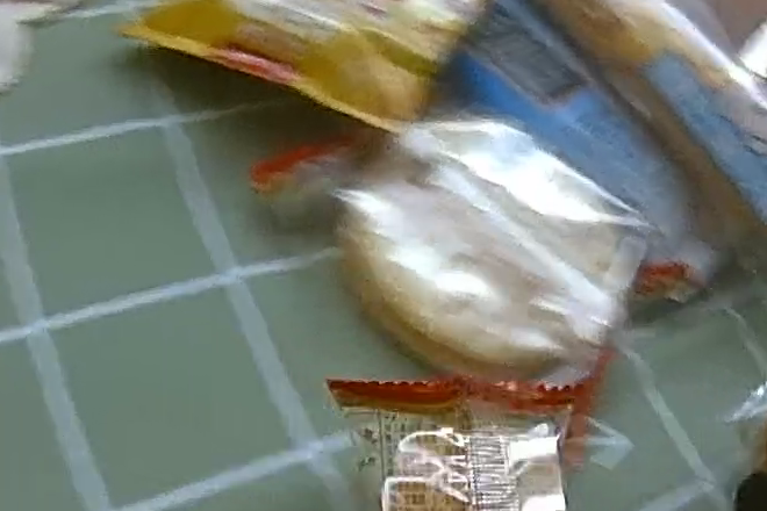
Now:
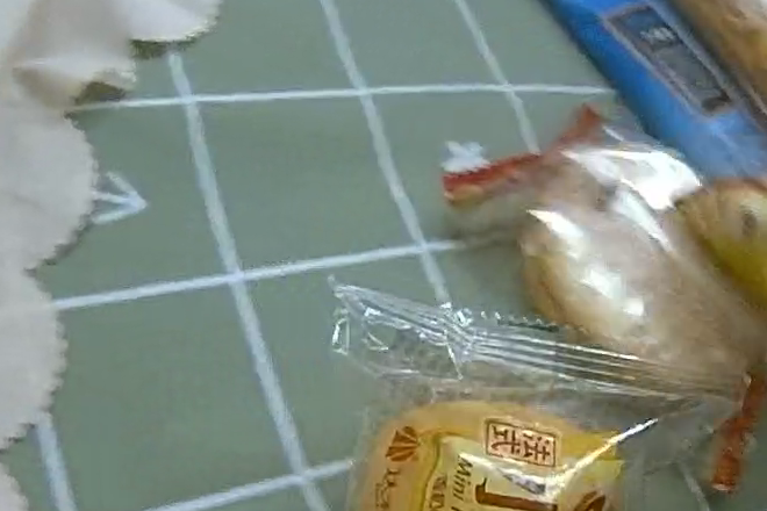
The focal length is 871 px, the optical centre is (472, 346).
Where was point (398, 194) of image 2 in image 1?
[208, 223]
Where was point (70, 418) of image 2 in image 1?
out of view
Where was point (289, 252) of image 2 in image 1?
[90, 296]
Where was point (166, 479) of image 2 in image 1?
out of view
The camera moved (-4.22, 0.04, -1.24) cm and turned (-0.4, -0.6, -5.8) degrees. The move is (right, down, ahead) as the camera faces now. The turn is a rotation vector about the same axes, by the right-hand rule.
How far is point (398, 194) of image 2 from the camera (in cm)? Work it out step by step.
In image 1: (208, 223)
Lens distortion: too large to triangulate
Estimated depth ≈ 22.6 cm
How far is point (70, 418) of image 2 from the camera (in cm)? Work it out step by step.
In image 1: out of view, so can't triangulate
Estimated depth ≈ 16.2 cm
